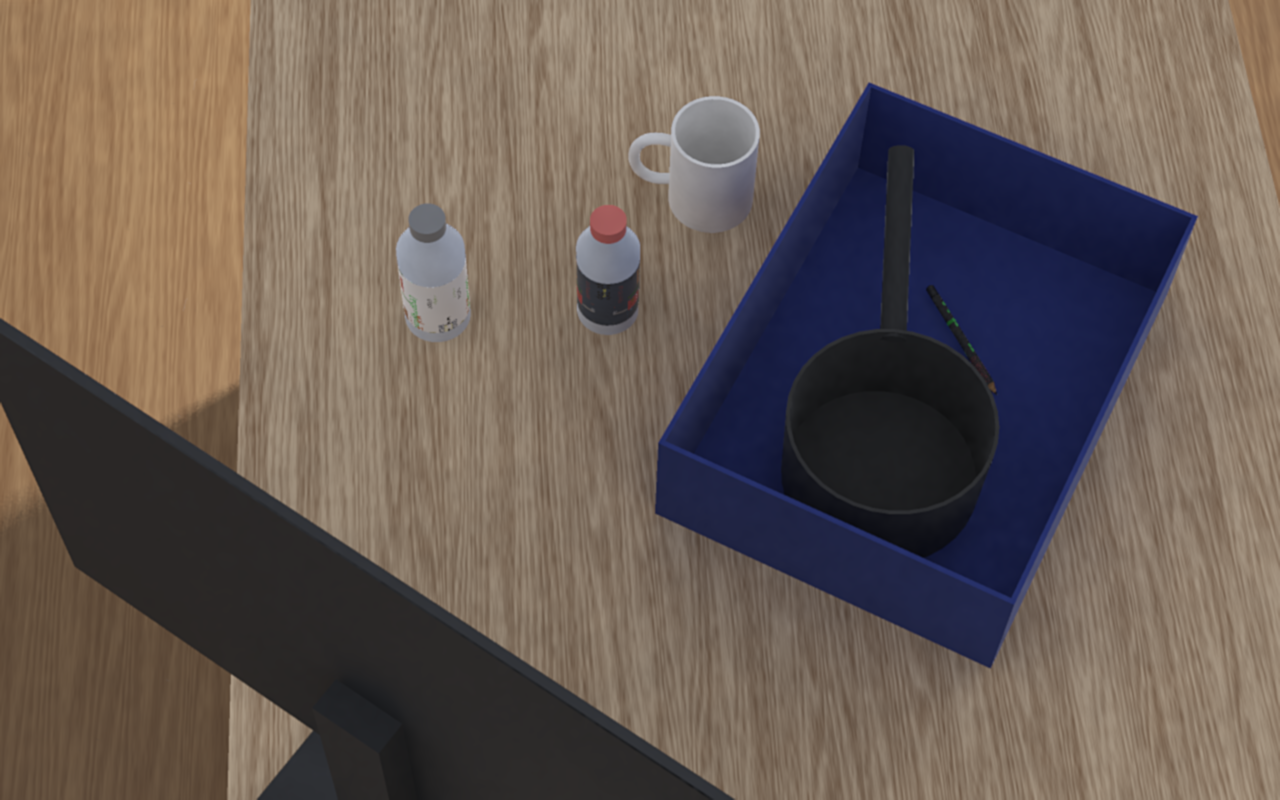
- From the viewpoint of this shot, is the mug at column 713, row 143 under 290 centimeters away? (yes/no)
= yes
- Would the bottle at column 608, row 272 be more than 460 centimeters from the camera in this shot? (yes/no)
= no
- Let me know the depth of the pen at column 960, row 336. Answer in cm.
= 196
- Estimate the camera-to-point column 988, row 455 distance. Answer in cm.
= 184
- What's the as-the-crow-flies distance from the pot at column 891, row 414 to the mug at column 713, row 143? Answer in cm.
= 30
